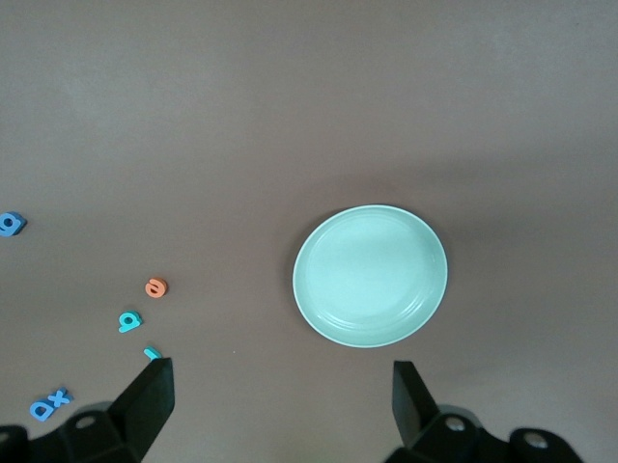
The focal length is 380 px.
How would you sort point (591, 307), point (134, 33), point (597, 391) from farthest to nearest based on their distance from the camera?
point (597, 391) → point (591, 307) → point (134, 33)

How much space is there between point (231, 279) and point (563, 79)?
1.557ft

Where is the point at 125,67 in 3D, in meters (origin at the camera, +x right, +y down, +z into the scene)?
(-0.209, -0.187, 0.416)

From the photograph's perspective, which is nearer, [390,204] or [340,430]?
[390,204]

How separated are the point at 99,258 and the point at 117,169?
12.1 centimetres

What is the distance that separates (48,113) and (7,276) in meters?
0.22

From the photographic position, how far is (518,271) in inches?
19.96

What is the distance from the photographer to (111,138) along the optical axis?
1.436 ft

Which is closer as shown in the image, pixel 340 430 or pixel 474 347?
pixel 474 347

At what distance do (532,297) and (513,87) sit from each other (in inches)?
11.21

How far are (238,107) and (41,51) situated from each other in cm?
22.2

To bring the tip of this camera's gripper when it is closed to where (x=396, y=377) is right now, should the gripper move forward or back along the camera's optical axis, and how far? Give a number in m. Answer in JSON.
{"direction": "back", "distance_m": 0.024}

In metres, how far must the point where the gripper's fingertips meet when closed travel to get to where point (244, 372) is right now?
0.41

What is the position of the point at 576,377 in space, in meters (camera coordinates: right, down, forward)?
(0.404, 0.220, 0.563)

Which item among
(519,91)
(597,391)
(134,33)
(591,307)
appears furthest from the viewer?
(597,391)

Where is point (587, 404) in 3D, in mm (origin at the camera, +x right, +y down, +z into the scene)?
(431, 268, 578)

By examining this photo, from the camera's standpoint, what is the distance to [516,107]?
0.44 metres

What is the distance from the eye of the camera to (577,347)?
1.793 feet

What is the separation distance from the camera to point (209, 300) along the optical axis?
0.50 metres

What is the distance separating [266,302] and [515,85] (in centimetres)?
41.0

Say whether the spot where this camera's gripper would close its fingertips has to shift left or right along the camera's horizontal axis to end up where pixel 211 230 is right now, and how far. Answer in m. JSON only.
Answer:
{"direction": "left", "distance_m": 0.116}

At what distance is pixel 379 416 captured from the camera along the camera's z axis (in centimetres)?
57.1

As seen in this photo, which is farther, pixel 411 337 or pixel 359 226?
pixel 411 337

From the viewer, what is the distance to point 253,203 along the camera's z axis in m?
0.47

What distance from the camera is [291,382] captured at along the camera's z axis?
21.55 inches

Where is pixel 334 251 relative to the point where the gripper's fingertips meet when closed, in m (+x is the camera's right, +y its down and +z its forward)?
(0.041, -0.036, 0.322)

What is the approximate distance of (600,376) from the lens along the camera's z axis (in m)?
0.56
